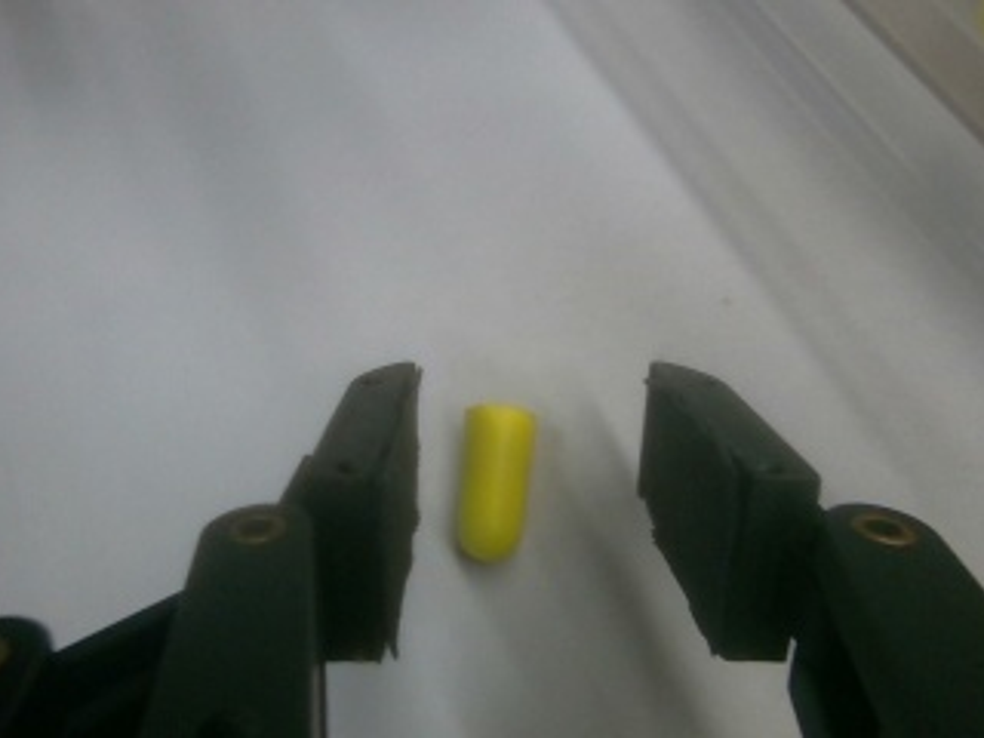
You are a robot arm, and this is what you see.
What depth would a depth sensor at the camera report for the yellow earplug?
A) 58 mm
B) 108 mm
C) 199 mm
D) 366 mm
Answer: B)
Teleop here, how wide is the yellow earplug so I can set the jaws? A rough figure will do.
Answer: 11 mm
How long would the yellow earplug be if I held it up to a ruler? A rough figure will do.
Answer: 26 mm
